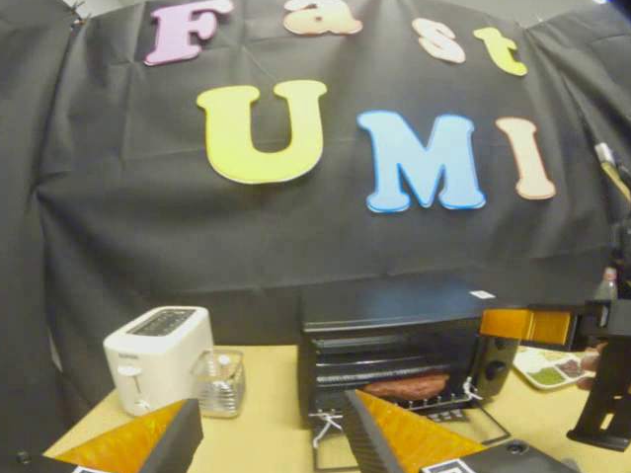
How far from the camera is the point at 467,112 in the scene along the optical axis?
878mm

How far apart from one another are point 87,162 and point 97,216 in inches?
7.95

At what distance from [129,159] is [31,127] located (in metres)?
0.383

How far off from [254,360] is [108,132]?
2.798ft

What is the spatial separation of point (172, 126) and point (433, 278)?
0.813 metres

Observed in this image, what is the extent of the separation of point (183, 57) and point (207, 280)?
0.826m

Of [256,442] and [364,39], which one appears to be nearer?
[256,442]

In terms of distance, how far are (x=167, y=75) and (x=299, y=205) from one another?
0.644 meters

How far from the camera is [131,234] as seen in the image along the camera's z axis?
749 millimetres

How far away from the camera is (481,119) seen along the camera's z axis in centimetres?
87.9

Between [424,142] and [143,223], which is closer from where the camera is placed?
[143,223]

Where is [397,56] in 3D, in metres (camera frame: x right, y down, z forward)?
(0.303, -0.678, 0.875)

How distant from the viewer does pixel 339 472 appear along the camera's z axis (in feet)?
1.027

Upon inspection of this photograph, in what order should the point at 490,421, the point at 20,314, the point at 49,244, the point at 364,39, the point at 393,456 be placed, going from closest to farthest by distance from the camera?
the point at 393,456, the point at 490,421, the point at 20,314, the point at 49,244, the point at 364,39

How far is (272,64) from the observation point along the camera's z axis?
2.747 feet

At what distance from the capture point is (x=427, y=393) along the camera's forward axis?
1.320 feet

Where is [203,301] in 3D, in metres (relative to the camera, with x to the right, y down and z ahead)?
(-0.291, 0.196, 0.777)

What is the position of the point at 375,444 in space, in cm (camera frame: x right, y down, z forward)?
(2.6, 8.4, 9.0)

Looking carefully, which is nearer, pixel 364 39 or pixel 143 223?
pixel 143 223

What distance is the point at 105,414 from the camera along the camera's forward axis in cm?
39.1

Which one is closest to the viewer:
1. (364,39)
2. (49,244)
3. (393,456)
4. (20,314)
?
(393,456)

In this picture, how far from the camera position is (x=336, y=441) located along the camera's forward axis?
0.385m

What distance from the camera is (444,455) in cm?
7.6
